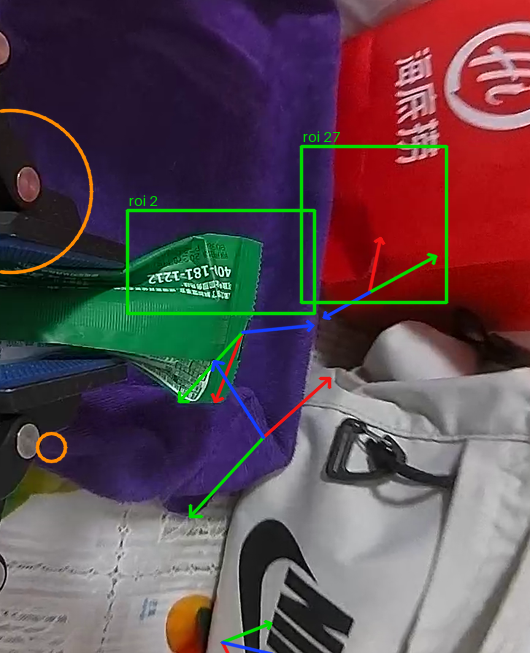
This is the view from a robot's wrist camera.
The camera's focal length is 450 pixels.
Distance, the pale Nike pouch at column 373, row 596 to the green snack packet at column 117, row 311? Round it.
0.17m
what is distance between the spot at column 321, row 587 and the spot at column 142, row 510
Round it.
0.10m
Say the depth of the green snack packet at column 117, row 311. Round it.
0.11m
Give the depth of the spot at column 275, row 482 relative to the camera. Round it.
0.23m
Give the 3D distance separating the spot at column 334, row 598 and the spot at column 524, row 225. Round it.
0.20m
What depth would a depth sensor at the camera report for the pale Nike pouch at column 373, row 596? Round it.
0.18m
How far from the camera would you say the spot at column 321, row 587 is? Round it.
0.19m
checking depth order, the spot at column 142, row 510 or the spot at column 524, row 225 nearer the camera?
The spot at column 524, row 225
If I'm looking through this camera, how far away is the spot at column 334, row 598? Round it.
0.19m
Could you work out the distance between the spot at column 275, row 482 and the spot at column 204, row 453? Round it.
0.05m
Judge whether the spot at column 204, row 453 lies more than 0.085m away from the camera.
Yes
